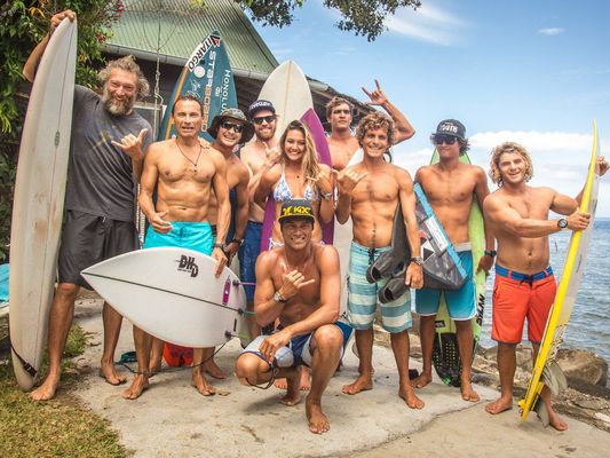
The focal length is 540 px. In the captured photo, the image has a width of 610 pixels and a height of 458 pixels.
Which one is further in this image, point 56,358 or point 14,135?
point 14,135

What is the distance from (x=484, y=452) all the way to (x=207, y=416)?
1.47m

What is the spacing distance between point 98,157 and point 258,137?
1.29m

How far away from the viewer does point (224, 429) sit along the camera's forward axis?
2799 millimetres

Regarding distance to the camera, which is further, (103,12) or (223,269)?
(103,12)

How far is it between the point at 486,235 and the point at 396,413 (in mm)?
1487

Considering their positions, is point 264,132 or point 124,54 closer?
point 264,132

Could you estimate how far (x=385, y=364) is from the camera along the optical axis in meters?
4.32

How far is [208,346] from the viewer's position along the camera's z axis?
3.34 metres

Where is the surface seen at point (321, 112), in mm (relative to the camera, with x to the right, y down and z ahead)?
(263, -1905, 8881)

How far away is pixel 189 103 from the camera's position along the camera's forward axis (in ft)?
10.8

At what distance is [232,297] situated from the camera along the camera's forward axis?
352 centimetres

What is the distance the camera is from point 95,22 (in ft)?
17.0

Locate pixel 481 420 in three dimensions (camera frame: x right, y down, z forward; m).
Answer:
(1.03, 1.12, 3.17)

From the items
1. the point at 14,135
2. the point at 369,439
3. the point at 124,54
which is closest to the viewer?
the point at 369,439

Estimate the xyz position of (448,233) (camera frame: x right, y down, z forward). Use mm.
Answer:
(1008, 28, 3813)

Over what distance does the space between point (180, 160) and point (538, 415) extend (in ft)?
8.39

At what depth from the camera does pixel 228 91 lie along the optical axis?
5.25 metres

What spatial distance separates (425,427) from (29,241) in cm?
246

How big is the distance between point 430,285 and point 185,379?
1.72m

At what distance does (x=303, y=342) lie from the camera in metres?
2.95

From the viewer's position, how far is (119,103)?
336cm

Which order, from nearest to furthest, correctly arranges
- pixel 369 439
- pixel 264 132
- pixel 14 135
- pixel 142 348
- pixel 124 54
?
pixel 369 439 < pixel 142 348 < pixel 264 132 < pixel 14 135 < pixel 124 54
